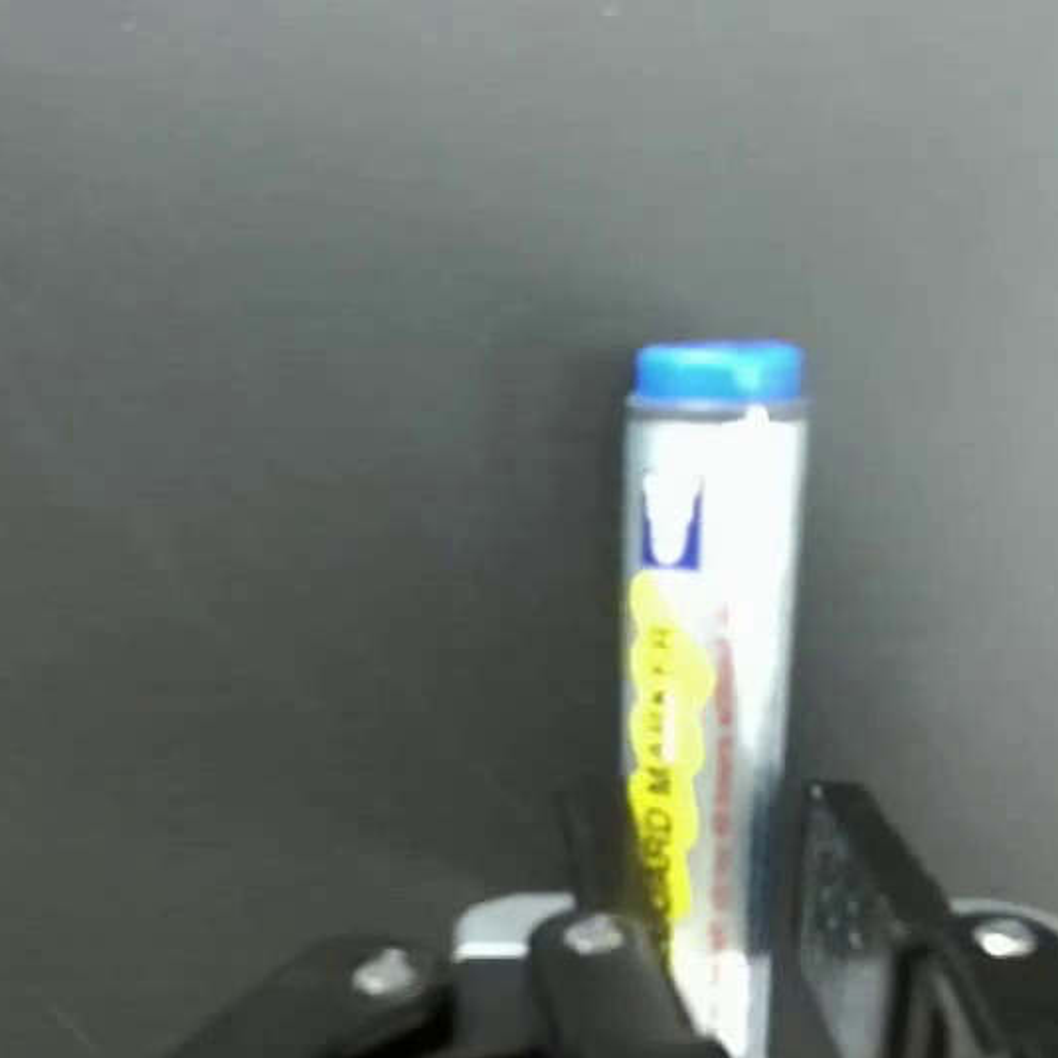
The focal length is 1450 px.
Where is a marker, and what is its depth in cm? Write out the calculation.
Position in the image: (712, 594)
Edge pixels: (621, 712), (787, 717)
Apparent size = √((787 - 621)² + (717 - 712)²) = 166 px
True size ≈ 1.8 cm
Distance from the camera = focal length · true size / apparent size = 1450 · 1.8 / 166 = 15.7 cm
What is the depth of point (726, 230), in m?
0.163
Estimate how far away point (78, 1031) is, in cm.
19.9
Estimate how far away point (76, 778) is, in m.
0.188
